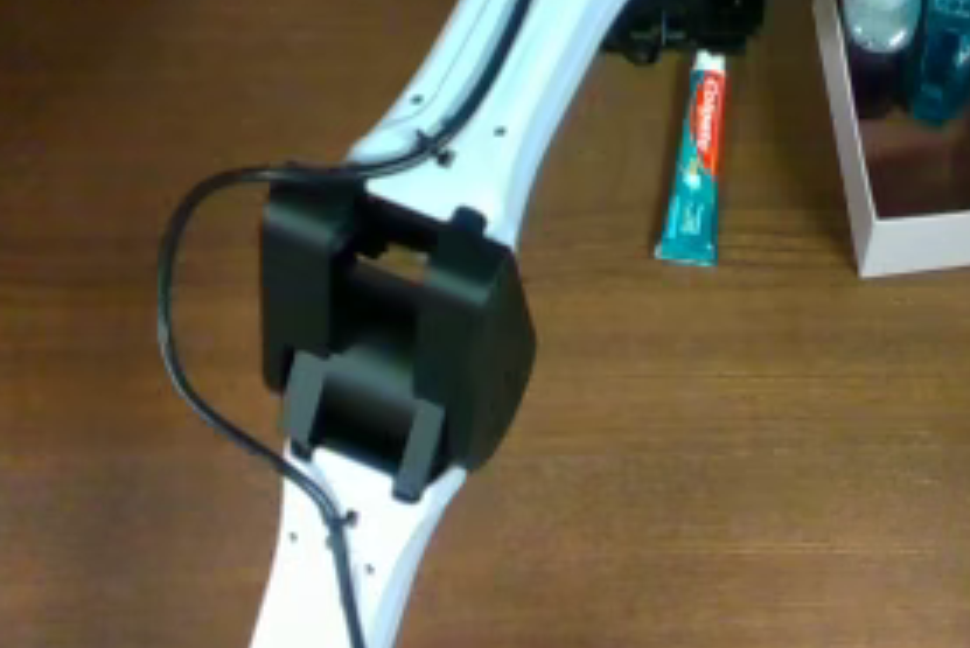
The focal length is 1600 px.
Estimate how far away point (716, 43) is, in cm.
83.5
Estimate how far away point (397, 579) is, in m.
0.652
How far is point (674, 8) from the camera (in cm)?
80.2
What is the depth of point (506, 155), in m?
0.583
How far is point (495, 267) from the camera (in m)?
0.558
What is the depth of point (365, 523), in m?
0.624
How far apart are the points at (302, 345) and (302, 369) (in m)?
0.016
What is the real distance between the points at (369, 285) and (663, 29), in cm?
25.0
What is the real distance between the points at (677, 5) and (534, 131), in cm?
21.5
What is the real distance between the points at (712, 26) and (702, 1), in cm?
1.5
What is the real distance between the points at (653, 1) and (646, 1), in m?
0.004
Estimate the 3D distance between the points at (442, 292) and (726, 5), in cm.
30.8
